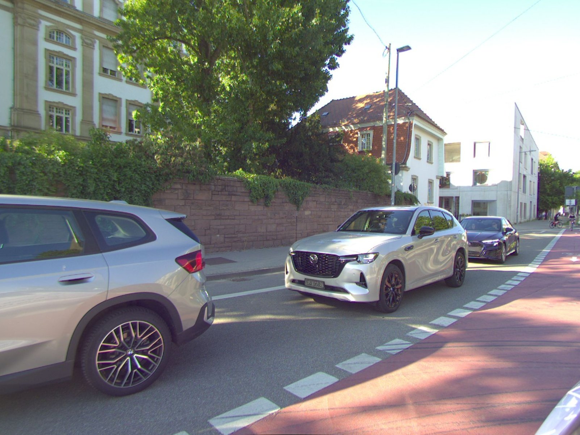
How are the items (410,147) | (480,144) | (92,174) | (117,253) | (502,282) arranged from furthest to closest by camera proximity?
(480,144) > (410,147) > (92,174) > (502,282) > (117,253)

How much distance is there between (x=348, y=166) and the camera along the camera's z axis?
20086mm

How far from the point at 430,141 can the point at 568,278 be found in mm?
23957

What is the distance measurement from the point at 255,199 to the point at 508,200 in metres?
39.0

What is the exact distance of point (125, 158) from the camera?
9557mm

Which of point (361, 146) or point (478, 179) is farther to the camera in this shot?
point (478, 179)

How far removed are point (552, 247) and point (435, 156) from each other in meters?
16.9

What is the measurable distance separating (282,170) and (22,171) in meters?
11.7

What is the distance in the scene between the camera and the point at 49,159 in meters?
8.56

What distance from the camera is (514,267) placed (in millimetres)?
9864

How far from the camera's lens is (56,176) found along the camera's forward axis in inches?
340

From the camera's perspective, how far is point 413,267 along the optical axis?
603 cm

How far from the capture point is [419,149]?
2812 cm

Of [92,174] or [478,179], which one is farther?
[478,179]

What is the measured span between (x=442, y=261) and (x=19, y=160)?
9.39 m

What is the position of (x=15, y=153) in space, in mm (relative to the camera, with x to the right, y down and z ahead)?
(-6294, -1411, 8234)

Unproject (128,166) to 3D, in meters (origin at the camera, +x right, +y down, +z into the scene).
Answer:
(-4.28, -1.29, 9.52)

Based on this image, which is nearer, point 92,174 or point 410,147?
point 92,174

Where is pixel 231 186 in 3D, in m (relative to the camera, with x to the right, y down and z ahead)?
(-1.93, -0.98, 11.96)

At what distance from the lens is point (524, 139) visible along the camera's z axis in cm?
4605

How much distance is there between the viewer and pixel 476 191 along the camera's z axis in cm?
4340

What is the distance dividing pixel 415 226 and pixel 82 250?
5323 mm

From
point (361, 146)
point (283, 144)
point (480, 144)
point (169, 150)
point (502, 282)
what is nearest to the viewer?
point (502, 282)
